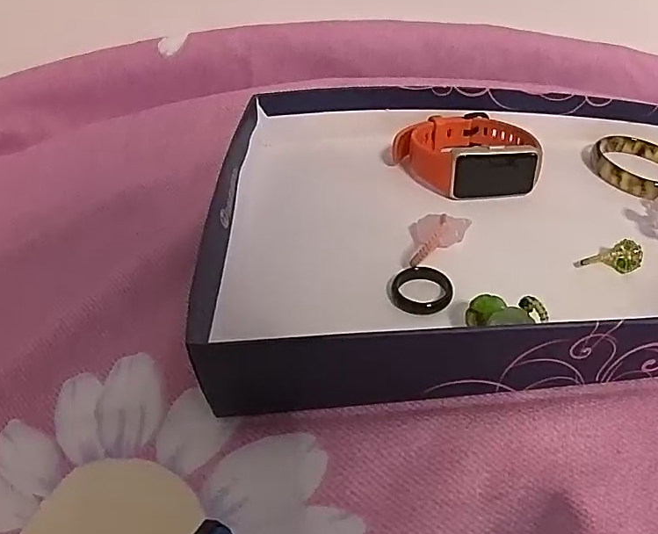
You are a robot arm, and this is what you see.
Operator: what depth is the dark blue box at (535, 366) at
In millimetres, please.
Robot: Roughly 149 millimeters
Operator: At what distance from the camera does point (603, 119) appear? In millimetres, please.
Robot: Roughly 288 millimeters
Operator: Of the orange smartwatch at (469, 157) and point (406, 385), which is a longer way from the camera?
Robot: The orange smartwatch at (469, 157)
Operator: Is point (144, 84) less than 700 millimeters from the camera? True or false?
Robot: True
